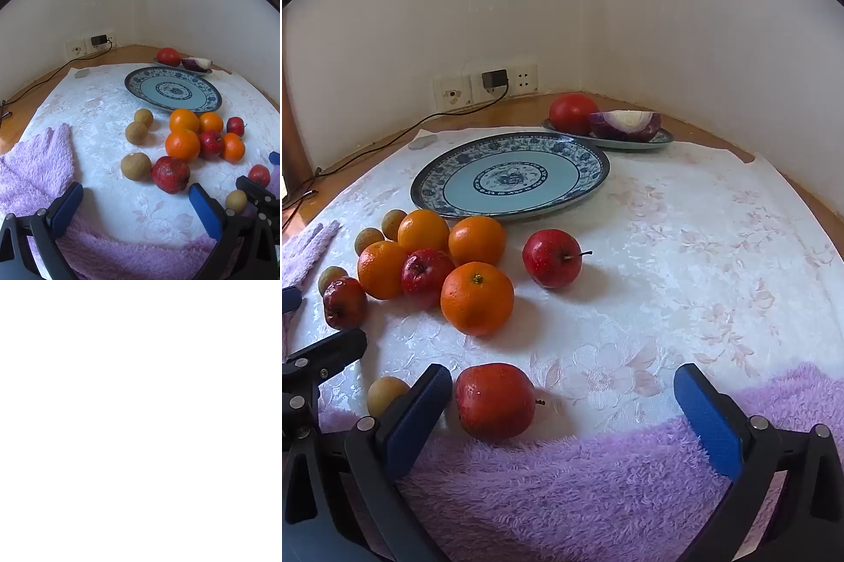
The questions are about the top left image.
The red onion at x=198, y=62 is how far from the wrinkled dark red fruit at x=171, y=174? About 28 cm apart.
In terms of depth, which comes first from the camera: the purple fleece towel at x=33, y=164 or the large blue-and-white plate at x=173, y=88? The purple fleece towel is closest.
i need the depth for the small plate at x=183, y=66 It's about 29 cm away.
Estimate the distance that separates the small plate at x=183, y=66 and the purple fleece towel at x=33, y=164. About 36 cm apart.
